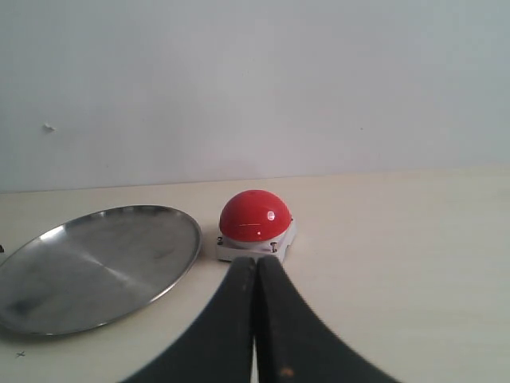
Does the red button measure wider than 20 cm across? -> No.
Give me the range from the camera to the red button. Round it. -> 47 cm or so.
